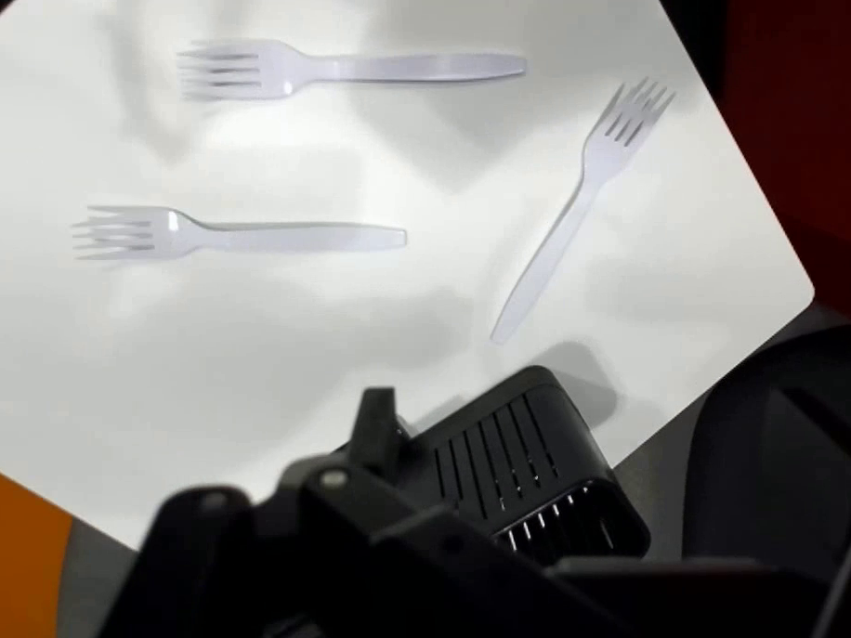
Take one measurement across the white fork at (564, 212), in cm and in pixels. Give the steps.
Physical size: about 13.7 cm
Opposite edges: (503, 304), (653, 82)
Size in pixels = sqrt((653 - 503)^2 + (304 - 82)^2) = 268 px
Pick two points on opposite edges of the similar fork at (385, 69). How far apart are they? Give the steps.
Physical size: about 16.3 cm
Opposite edges: (179, 69), (525, 69)
Size in pixels = 525 - 179 = 346 px
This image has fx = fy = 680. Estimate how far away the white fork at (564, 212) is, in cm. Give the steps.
Distance = focal length * physical size / size in pixels = 680 * 13.7 / 268 = 34.8 cm
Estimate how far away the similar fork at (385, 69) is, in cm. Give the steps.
Distance = focal length * physical size / size in pixels = 680 * 16.3 / 346 = 32.0 cm
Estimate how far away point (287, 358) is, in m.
0.381
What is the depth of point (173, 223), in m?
0.344
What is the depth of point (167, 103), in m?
0.323
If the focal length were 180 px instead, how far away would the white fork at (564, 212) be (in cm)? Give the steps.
Distance = focal length * physical size / size in pixels = 180 * 13.7 / 268 = 9.2 cm
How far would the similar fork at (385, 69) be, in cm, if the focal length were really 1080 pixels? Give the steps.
Distance = focal length * physical size / size in pixels = 1080 * 16.3 / 346 = 50.9 cm
